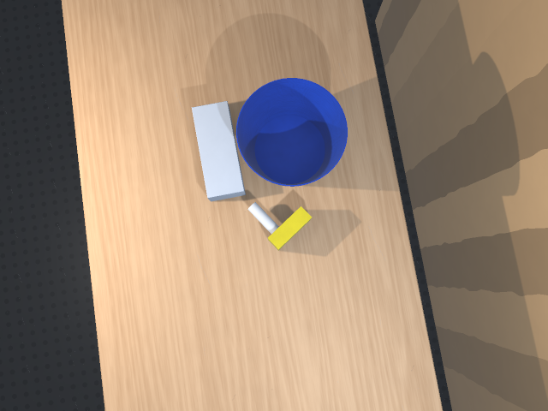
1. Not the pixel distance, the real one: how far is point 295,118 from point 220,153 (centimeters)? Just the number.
17.5
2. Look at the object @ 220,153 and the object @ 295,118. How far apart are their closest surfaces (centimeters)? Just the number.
2.1
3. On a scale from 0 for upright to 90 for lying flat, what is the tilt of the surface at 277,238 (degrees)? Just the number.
89
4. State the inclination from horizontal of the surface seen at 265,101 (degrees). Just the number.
79
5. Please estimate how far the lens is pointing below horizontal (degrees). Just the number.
82
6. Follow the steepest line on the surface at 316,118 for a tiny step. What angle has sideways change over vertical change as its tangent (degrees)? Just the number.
12
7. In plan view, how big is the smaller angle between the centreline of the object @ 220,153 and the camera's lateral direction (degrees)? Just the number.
79
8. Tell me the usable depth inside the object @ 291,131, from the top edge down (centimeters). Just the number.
13.0
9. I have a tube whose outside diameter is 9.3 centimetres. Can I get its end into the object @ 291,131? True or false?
true
